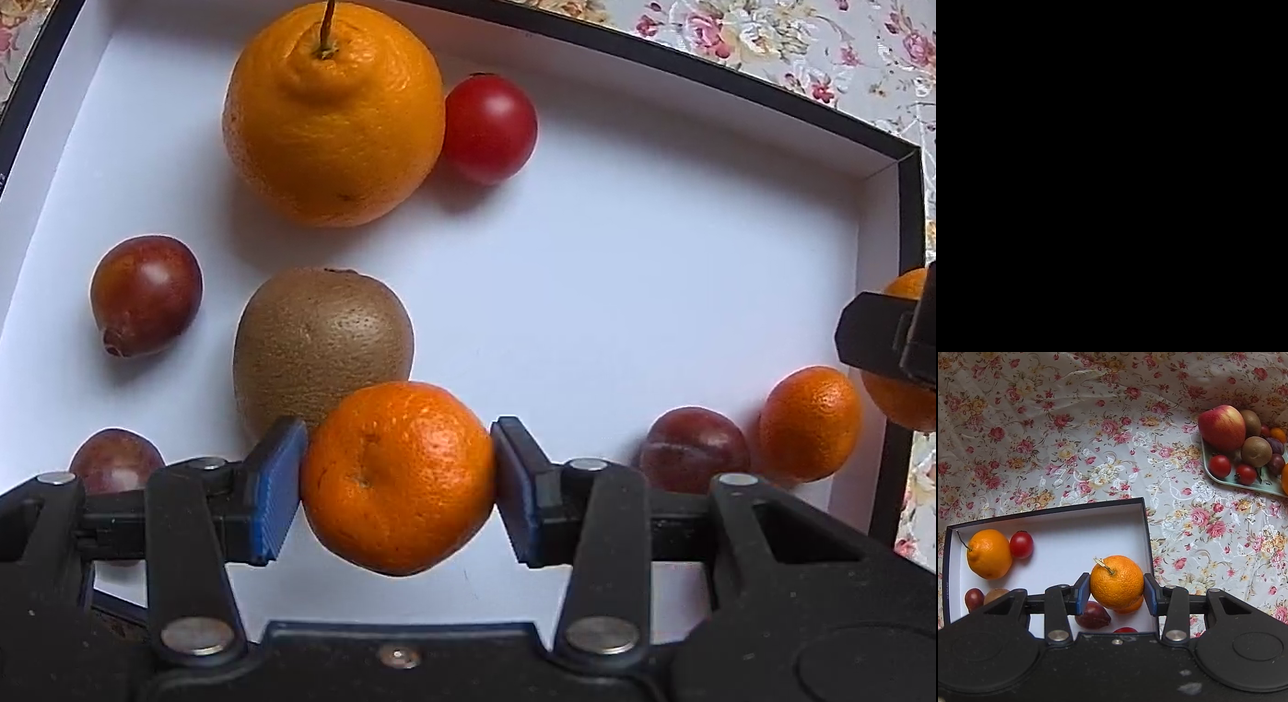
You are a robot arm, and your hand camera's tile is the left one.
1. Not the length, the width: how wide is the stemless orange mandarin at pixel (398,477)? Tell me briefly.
Close to 4.1 centimetres.
